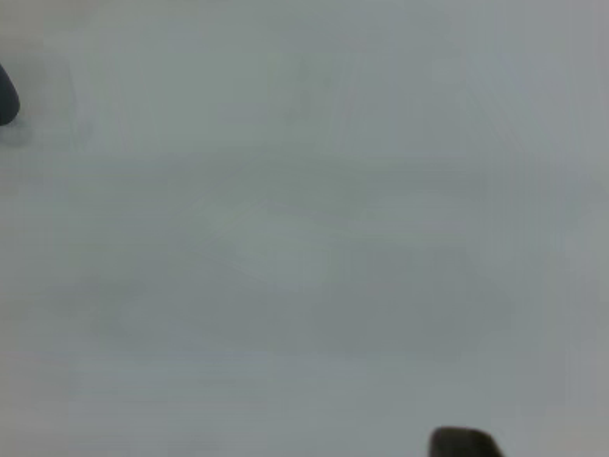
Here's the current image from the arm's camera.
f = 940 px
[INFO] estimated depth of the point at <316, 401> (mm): 491
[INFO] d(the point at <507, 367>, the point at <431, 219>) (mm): 96
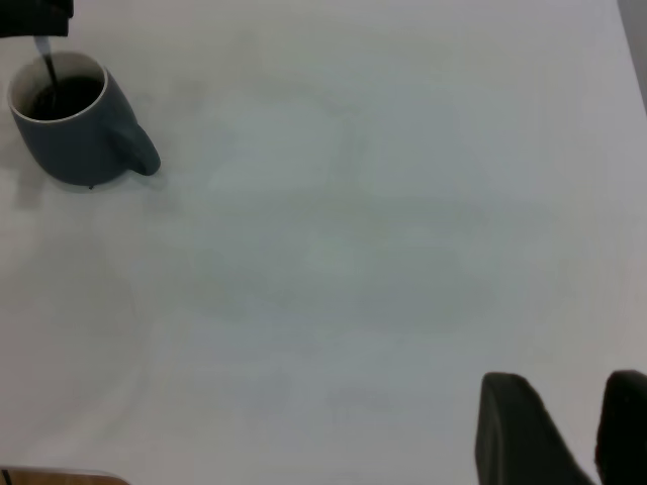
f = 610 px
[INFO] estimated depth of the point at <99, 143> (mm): 521
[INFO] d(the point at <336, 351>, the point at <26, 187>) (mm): 318
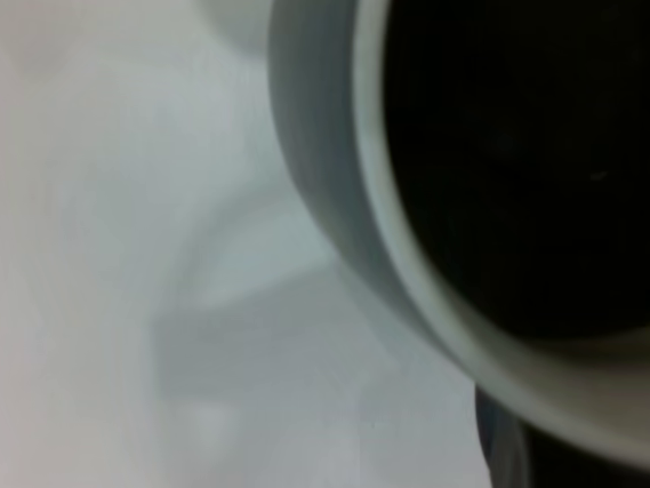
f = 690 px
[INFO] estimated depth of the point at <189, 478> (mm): 187
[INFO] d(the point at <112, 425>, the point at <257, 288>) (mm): 52
